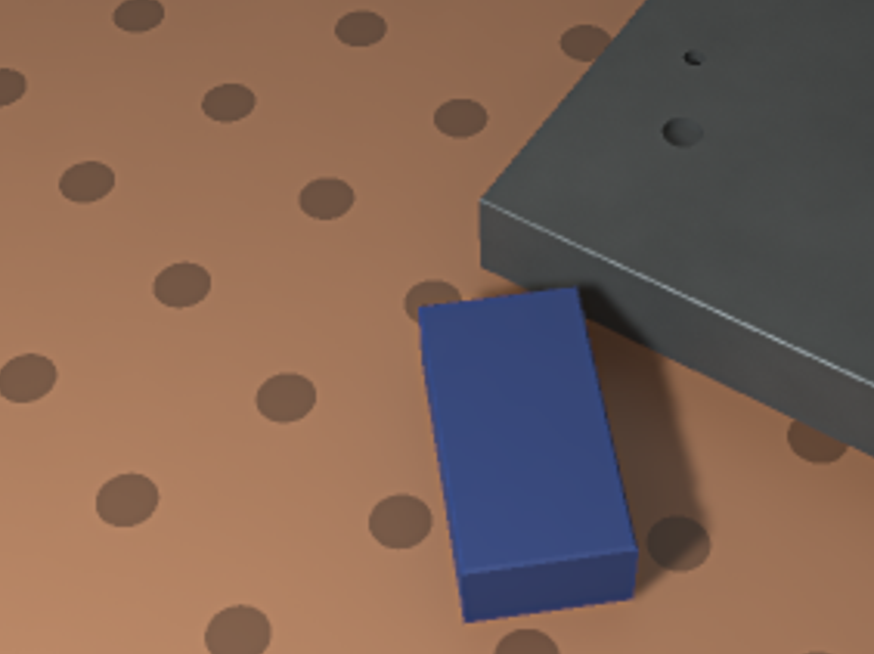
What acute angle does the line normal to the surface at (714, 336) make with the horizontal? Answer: 0°.
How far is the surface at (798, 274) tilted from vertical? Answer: 90°.
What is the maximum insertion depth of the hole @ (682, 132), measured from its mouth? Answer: 0.004m.
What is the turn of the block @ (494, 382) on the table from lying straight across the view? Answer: 82°.
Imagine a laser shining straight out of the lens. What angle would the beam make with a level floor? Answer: 53°.
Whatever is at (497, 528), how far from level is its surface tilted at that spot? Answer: 0°.
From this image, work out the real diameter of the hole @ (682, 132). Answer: 0.013m.
